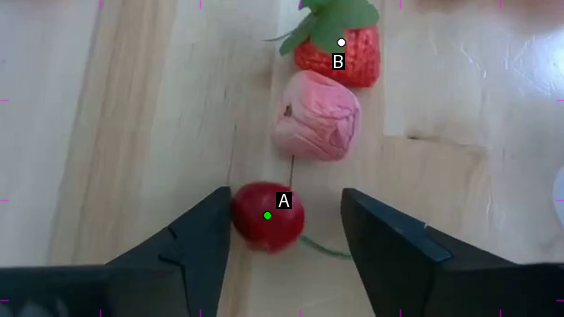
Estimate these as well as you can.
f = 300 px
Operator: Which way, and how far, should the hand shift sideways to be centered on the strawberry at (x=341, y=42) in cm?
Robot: Right 1.4 cm
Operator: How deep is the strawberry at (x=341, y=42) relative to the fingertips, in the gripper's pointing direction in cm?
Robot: About 0.9 cm
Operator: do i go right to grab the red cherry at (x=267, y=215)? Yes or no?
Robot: No
